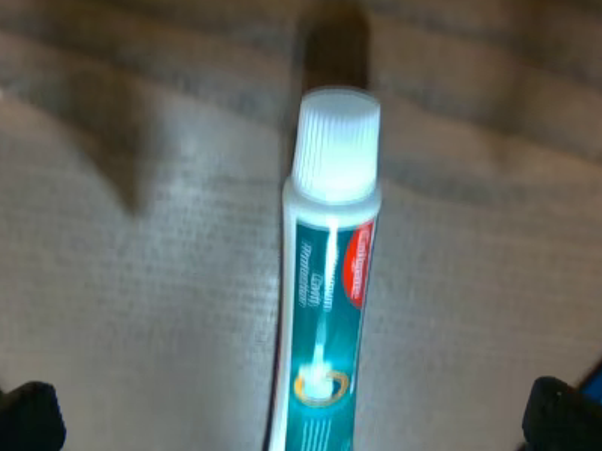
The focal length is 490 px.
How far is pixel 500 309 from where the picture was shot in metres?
0.14

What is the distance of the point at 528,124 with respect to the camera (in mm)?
116

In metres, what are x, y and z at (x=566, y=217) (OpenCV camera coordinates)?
(0.069, -0.002, 0.130)

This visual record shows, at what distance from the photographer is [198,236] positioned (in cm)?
12.8

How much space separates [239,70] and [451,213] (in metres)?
0.06

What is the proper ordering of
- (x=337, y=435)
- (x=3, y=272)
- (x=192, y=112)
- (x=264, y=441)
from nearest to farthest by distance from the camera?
(x=192, y=112), (x=3, y=272), (x=337, y=435), (x=264, y=441)

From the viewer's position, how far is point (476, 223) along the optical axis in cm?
13.0

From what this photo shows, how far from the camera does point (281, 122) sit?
0.373ft

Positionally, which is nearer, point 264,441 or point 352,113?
point 352,113

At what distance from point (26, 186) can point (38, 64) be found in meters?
0.03

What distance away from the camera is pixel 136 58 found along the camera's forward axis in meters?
0.10

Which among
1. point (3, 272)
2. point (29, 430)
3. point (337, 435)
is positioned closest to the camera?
point (29, 430)

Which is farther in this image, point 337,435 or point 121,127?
point 337,435

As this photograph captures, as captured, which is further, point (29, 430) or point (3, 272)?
point (3, 272)

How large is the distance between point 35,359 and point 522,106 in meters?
0.15

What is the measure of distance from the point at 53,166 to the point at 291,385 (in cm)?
8.4

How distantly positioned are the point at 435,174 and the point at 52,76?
0.09 m

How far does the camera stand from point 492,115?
4.51 inches

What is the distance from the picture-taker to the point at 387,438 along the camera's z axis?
0.17m

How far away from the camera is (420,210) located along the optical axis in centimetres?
12.7

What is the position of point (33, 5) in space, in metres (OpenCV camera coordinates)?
(-0.055, -0.045, 0.098)

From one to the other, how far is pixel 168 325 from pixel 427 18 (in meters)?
0.11

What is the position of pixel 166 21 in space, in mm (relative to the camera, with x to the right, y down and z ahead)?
(-28, -42, 101)
